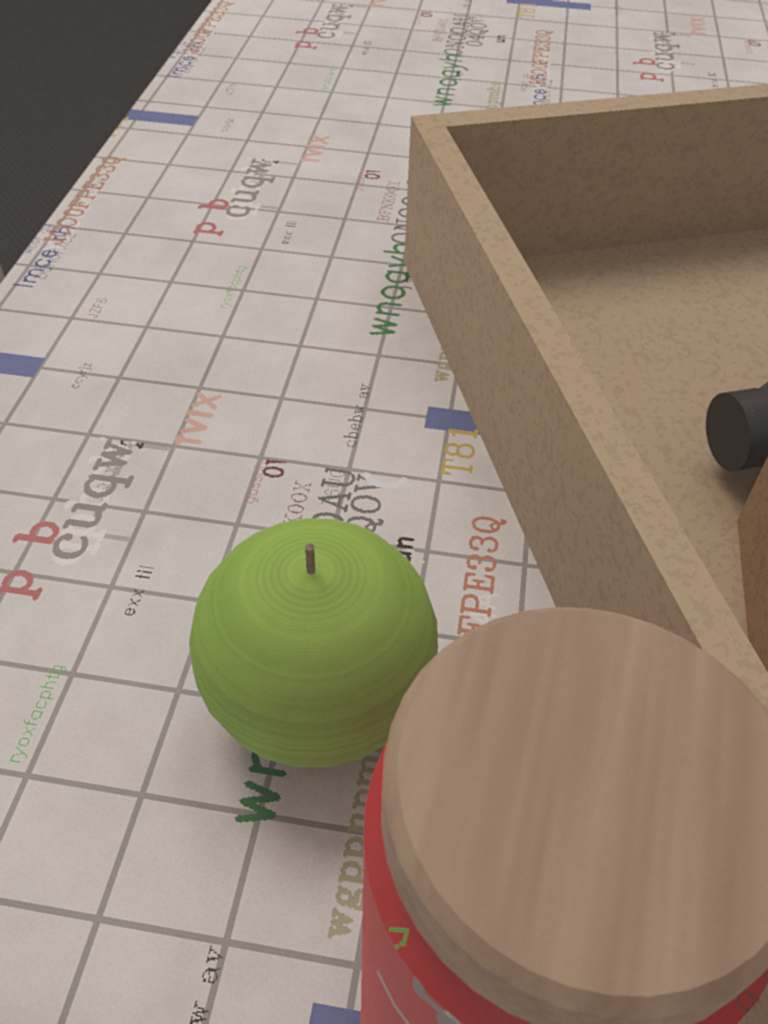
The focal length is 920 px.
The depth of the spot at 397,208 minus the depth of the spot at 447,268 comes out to 107 millimetres.
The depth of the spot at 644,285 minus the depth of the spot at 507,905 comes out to 334 millimetres.
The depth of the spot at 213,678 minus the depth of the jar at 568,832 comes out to 126 millimetres.
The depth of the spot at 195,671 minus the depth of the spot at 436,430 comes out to -125 millimetres.
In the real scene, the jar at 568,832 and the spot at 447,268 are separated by 304 millimetres, point to point.
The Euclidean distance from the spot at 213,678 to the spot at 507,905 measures 146 millimetres.
